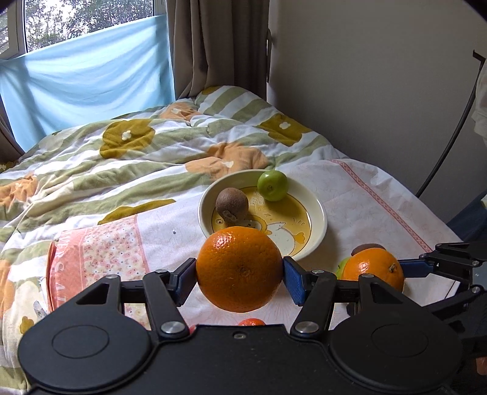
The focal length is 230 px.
From the small orange at column 239, row 263, the spot where the brown kiwi at column 232, row 202 is lies, in the camera's frame, 11 mm left, 44 mm up and 213 mm forward.
The vertical direction in the picture that takes the small orange at column 239, row 263 to the green round fruit at column 273, row 185 is up.
the green round fruit at column 273, row 185 is the destination; in depth from the camera, the small orange at column 239, row 263 goes farther
